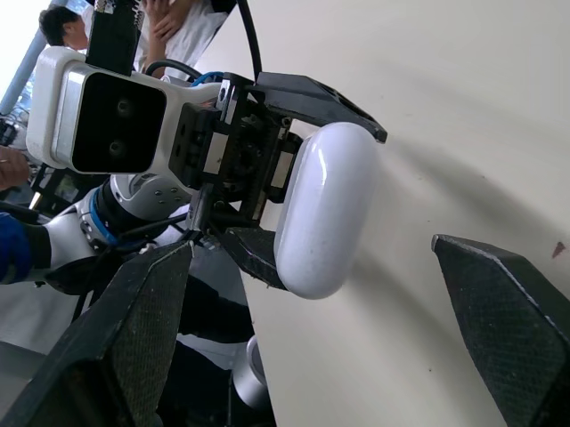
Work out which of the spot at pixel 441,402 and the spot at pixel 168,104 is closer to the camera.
spot at pixel 441,402
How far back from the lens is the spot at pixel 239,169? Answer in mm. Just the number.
172
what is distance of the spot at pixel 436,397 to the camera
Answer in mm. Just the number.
143
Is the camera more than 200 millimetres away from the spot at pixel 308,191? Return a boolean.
false
